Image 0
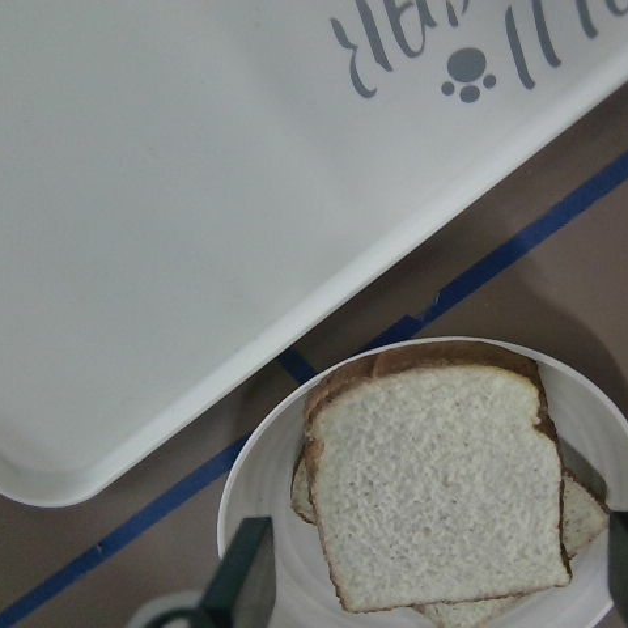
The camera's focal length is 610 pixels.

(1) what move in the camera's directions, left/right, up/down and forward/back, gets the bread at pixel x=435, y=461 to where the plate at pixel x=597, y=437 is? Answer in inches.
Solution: right by 3.1 inches / up by 0.1 inches / forward by 1.5 inches
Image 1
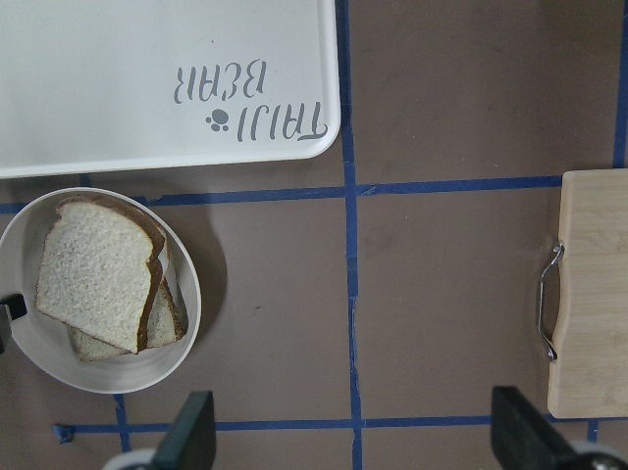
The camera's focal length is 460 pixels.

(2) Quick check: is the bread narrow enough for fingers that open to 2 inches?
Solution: no
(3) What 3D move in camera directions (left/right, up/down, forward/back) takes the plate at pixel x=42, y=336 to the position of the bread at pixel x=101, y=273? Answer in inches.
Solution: right by 3.0 inches / up by 2.6 inches / back by 1.6 inches
